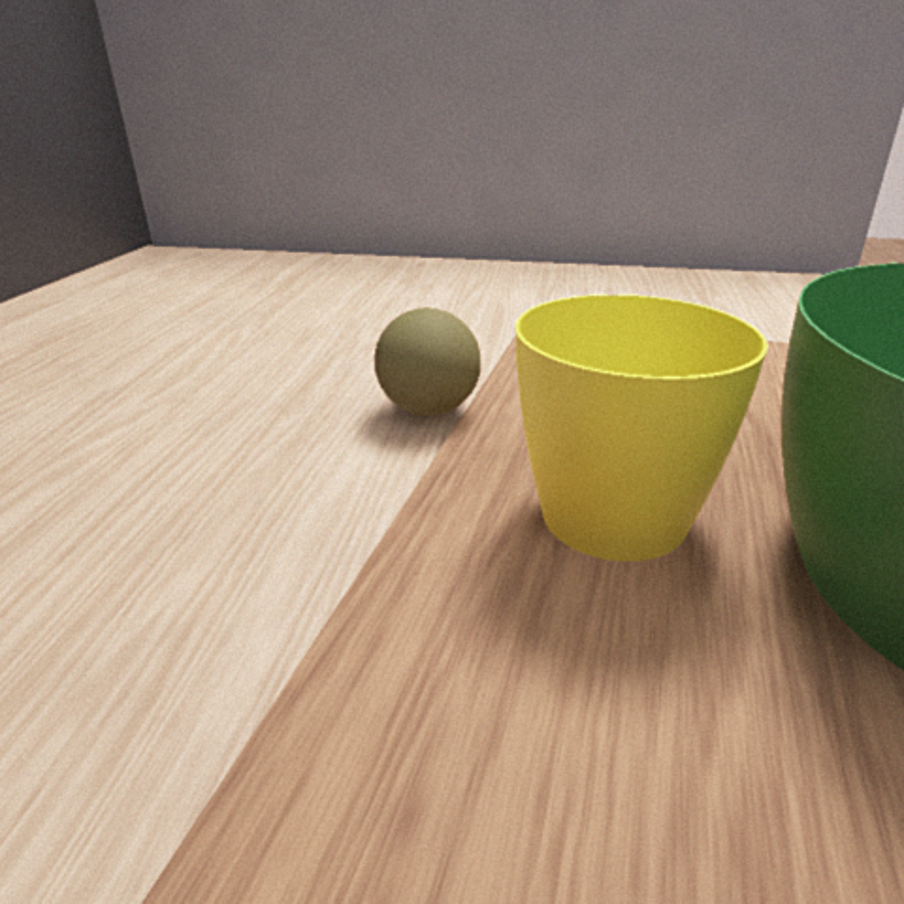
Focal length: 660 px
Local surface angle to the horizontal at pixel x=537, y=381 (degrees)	86
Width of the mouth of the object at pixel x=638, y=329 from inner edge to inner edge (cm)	9.7
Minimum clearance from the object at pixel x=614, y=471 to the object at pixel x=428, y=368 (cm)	7.2
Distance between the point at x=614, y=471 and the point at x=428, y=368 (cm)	14.9
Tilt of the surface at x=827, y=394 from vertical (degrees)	3
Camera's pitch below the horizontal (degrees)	30
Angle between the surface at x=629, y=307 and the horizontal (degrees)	87
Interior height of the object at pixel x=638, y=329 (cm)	8.7
